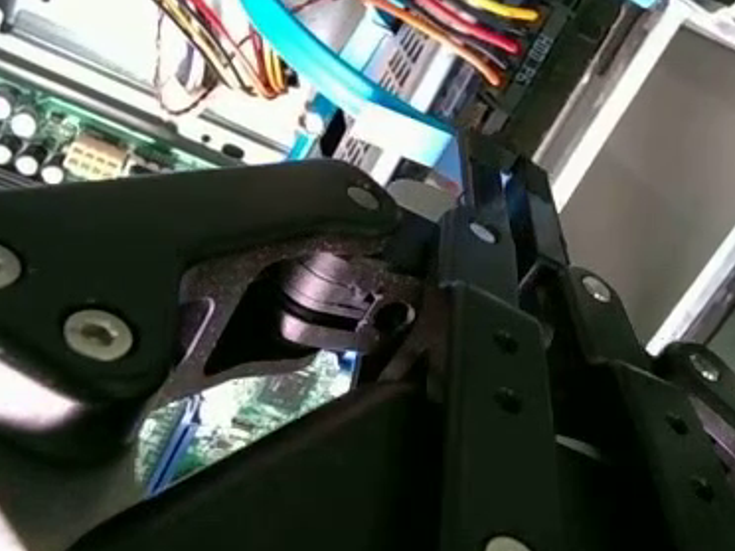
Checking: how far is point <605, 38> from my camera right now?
About 164 millimetres
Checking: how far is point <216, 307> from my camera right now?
About 97 millimetres
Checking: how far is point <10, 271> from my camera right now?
About 74 millimetres
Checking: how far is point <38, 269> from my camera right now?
About 75 millimetres
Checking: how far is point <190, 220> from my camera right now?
About 91 millimetres
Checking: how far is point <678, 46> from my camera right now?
About 260 millimetres
